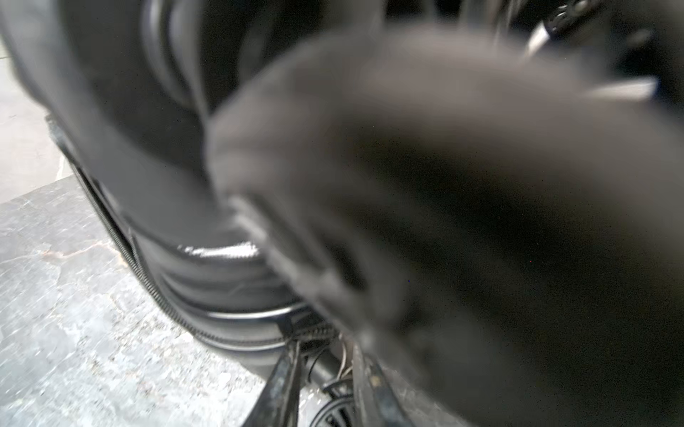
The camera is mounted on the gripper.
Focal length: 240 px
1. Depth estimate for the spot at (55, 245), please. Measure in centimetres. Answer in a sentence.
Relative to the camera, the spot at (55, 245) sits at a depth of 30.7 centimetres.
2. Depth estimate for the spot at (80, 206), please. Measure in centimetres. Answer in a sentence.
Relative to the camera, the spot at (80, 206) sits at a depth of 37.0 centimetres.
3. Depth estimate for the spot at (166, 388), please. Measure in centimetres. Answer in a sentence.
Relative to the camera, the spot at (166, 388) sits at a depth of 17.5 centimetres.
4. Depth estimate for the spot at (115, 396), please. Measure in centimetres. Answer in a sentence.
Relative to the camera, the spot at (115, 396) sits at a depth of 17.4 centimetres.
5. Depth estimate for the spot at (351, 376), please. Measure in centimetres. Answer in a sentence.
Relative to the camera, the spot at (351, 376) sits at a depth of 10.2 centimetres.
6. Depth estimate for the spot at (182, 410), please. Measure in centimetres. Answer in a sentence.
Relative to the camera, the spot at (182, 410) sits at a depth of 16.4 centimetres.
